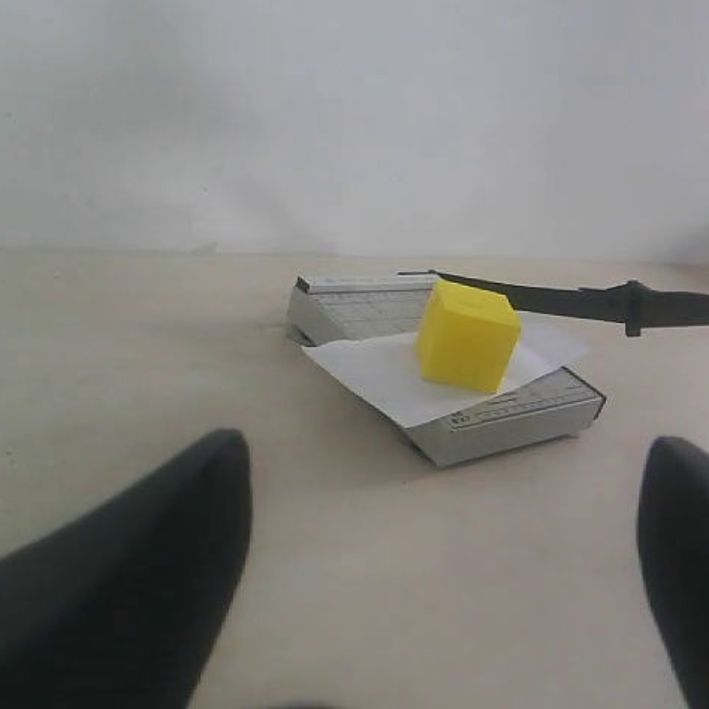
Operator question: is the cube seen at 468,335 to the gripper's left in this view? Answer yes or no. No
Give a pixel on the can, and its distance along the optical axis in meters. I don't see a can.
